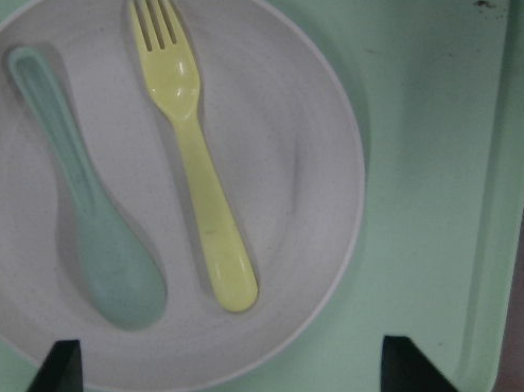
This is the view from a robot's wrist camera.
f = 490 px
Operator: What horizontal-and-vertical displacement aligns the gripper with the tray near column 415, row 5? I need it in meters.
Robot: Right by 0.098 metres, up by 0.132 metres
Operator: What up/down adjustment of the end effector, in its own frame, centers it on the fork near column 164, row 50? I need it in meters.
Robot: Up by 0.108 metres
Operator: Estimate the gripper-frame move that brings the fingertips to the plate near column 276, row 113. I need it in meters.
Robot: Right by 0.029 metres, up by 0.079 metres, forward by 0.094 metres
